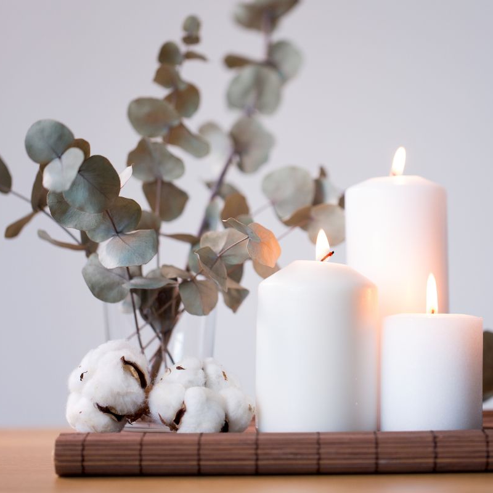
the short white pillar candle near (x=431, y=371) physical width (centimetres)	6
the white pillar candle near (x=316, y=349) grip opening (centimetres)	7
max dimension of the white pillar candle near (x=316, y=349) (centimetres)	11
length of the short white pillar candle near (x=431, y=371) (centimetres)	9
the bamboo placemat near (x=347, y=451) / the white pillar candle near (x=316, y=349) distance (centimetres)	7
